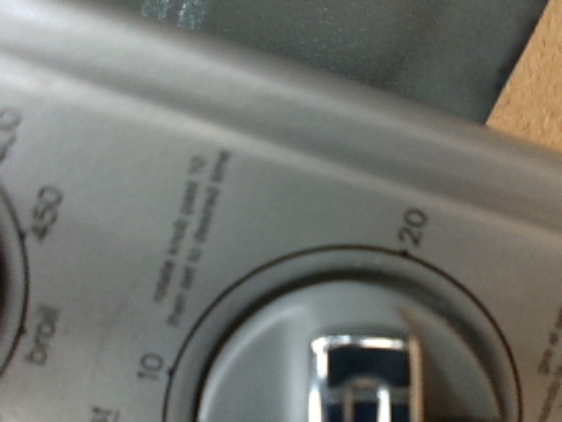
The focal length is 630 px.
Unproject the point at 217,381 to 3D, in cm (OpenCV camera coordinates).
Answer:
(-0.7, 2.0, 7.3)

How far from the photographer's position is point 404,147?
72mm

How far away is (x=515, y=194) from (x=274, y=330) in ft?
0.11

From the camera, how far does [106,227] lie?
0.236ft

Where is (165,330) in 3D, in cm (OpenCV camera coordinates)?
(-1.3, 1.4, 7.4)

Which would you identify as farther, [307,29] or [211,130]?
[307,29]

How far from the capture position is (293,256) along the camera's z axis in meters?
0.07

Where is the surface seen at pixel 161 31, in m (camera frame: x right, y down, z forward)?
(-0.013, -0.020, 0.072)

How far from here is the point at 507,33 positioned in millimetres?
319

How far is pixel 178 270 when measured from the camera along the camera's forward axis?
7.3 cm

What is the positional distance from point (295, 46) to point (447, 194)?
275mm

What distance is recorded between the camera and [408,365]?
66mm

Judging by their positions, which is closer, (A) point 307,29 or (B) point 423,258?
(B) point 423,258

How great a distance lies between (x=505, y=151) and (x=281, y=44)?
0.899 feet

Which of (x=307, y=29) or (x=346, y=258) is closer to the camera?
(x=346, y=258)

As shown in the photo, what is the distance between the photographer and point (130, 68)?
71 mm

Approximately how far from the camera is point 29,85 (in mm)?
71

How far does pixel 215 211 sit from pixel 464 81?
285 mm

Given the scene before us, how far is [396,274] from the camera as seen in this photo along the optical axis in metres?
0.07

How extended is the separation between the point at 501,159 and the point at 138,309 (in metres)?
0.05

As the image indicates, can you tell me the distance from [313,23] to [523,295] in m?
0.28
